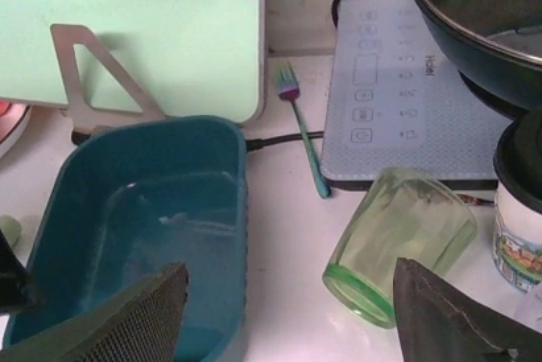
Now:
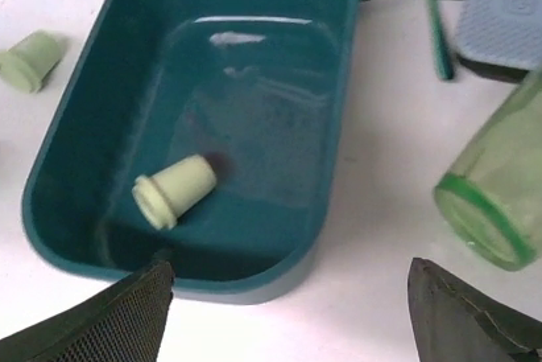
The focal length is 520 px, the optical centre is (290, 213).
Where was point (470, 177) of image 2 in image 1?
[341, 264]
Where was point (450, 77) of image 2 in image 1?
[328, 194]
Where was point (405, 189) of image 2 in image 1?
[308, 284]
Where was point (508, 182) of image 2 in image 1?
[367, 262]
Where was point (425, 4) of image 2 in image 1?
[303, 144]
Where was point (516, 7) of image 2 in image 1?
[359, 138]
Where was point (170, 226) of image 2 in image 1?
hidden
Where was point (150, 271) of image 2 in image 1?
on the gripper
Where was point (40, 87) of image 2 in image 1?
hidden
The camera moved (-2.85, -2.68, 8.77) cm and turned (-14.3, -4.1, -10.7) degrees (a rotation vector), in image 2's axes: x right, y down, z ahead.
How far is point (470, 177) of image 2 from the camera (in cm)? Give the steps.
Same point in image 1: (341, 264)
Lens distortion: small
Corrected for the turn = (341, 264) rotated by (14.3, 4.1, 10.7) degrees = (381, 146)
Shift in x = 381 - 470 = -89 px
Pixels from centre = 381 - 290 = 91 px
Depth = (focal length · move right - pixels from centre · move ahead) / shift = (520 · (-2.85) - 91 · 8.77) / (-89) = (-1482 - 798.07) / (-89) = -2280.07 / (-89) = 25.6 cm
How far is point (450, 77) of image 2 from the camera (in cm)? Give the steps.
Same point in image 1: (328, 194)
Lens distortion: small
Corrected for the turn = (328, 194) rotated by (14.3, 4.1, 10.7) degrees = (383, 72)
Shift in x = 383 - 450 = -67 px
Pixels from centre = 383 - 290 = 93 px
Depth = (focal length · move right - pixels from centre · move ahead) / shift = (520 · (-2.85) - 93 · 8.77) / (-67) = (-1482 - 815.61) / (-67) = -2297.61 / (-67) = 34.3 cm
